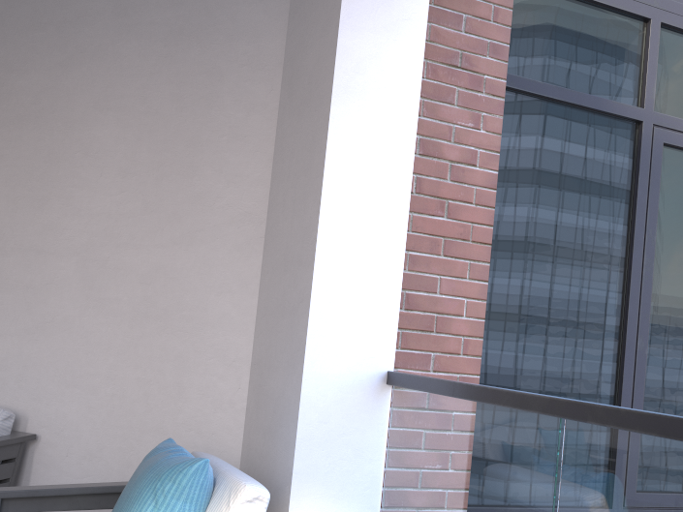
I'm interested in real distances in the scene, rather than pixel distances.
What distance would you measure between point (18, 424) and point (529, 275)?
238 centimetres

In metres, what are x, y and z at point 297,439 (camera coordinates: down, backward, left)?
(0.63, -2.94, 0.15)

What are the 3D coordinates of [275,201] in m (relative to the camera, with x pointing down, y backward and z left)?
(-0.22, -3.48, 0.27)

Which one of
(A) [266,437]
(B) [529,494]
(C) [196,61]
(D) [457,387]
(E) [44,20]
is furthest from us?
(E) [44,20]

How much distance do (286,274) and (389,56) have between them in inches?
35.1

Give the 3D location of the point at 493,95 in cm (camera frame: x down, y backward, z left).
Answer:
(-62, -334, -59)

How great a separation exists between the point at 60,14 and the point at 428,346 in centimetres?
239

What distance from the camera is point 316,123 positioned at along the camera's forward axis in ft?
10.4

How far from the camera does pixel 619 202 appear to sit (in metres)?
3.96

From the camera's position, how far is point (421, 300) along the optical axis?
125 inches

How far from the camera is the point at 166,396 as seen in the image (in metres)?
3.62

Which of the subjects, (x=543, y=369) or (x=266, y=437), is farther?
(x=543, y=369)

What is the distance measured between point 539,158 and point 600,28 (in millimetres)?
712

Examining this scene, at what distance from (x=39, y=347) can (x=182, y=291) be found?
77 cm

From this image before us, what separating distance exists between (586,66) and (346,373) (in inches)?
74.9

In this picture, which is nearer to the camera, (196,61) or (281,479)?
(281,479)

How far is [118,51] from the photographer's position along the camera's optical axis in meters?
3.94

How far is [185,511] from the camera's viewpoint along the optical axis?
2.45 m

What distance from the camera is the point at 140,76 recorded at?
3878mm

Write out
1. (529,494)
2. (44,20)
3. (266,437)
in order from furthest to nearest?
1. (44,20)
2. (266,437)
3. (529,494)

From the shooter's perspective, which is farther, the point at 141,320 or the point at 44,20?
the point at 44,20

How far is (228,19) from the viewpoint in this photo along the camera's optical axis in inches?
148

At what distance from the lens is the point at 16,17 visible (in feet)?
13.7
